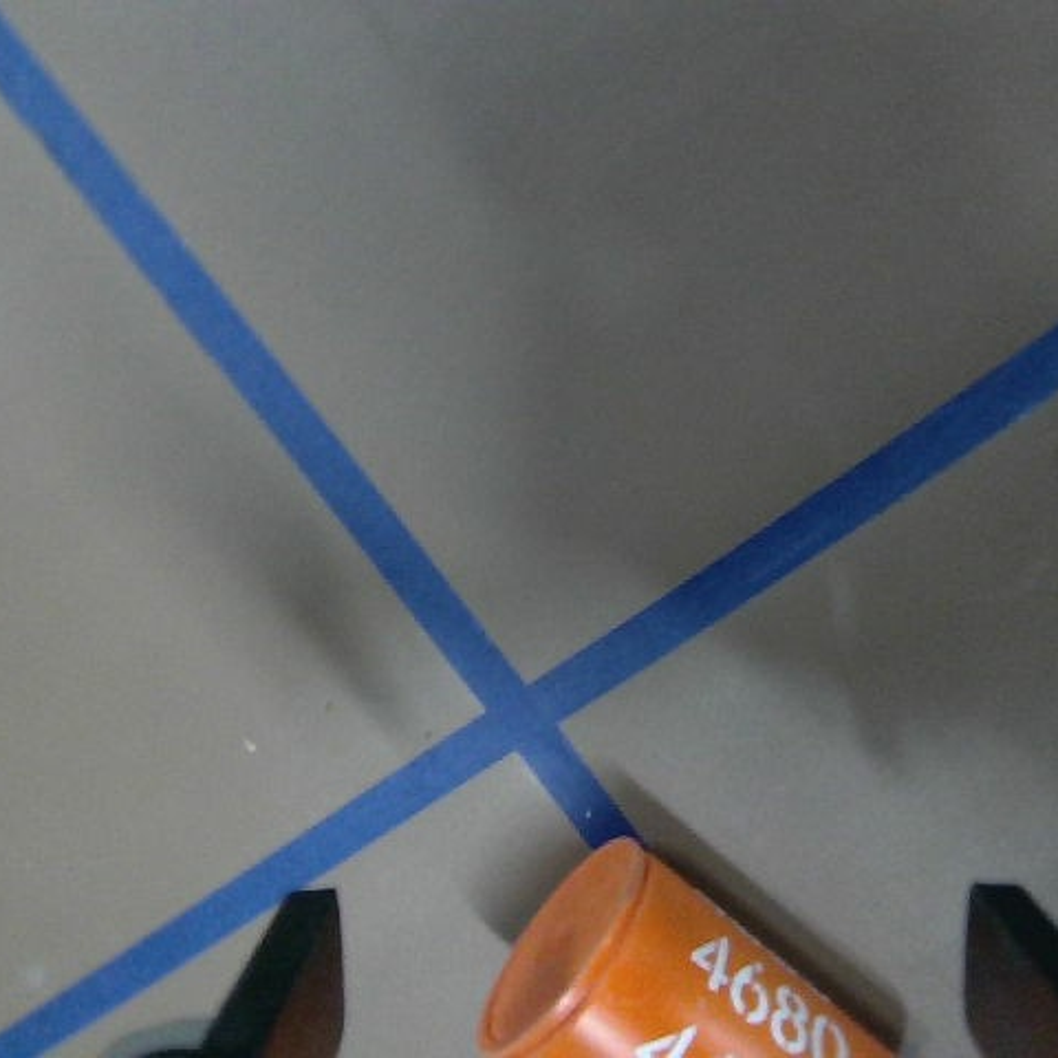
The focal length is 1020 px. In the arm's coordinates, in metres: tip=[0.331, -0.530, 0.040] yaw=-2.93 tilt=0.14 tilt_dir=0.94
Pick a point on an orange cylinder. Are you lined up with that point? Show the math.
Orange cylinder: pixel (673, 979)
Spot straight below the gripper: (663, 787)
Error right in the image: about 0.003 m
Error up in the image: about -0.018 m
Image right, in the arm's axes = (cos(yaw), sin(yaw)) = (cos(-2.93), sin(-2.93)) = (-0.978, -0.210)
Image up, in the arm's axes = (-sin(yaw), cos(yaw)) = (0.210, -0.978)
Move = error right * image right + error up * image up = 0.003 * (-0.978, -0.210) + (-0.018) * (0.210, -0.978) = (-0.007, 0.017) m
Goal = tip + move = (0.331, -0.530) + (-0.007, 0.017) = (0.324, -0.513) m
Distance to move = sqrt((-0.007)^2 + 0.017^2) = 0.018 m
Lined up (within 0.02 m)? 0.018 < 0.02, so yes
